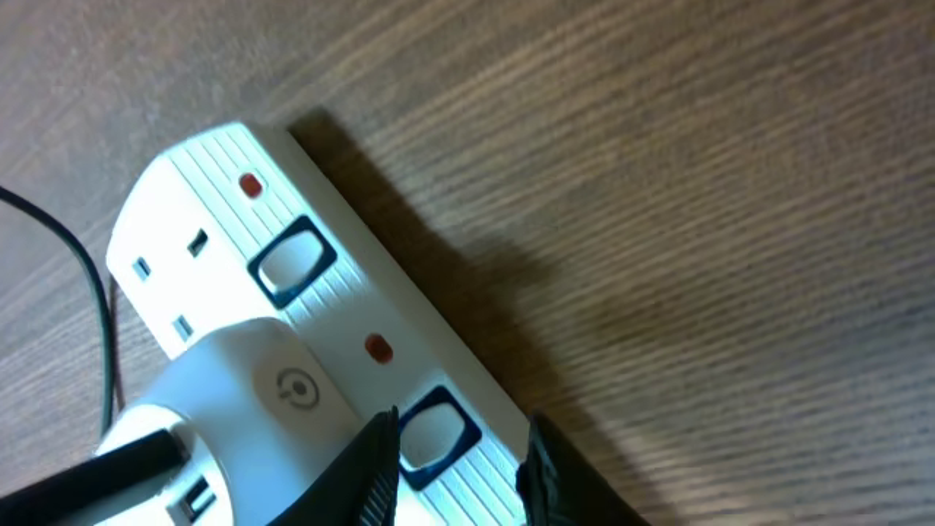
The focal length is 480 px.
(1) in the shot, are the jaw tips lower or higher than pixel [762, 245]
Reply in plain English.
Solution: The jaw tips are lower in the shot.
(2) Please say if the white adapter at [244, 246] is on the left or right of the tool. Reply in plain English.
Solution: To line up with the white adapter at [244, 246], the gripper must shift left.
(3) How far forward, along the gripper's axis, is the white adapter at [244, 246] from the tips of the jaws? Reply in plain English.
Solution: The approach depth from the fingertips to the white adapter at [244, 246] is about 33 mm.
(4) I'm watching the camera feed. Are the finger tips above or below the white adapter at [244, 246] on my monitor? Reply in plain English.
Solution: In the image, the finger tips are below the white adapter at [244, 246].
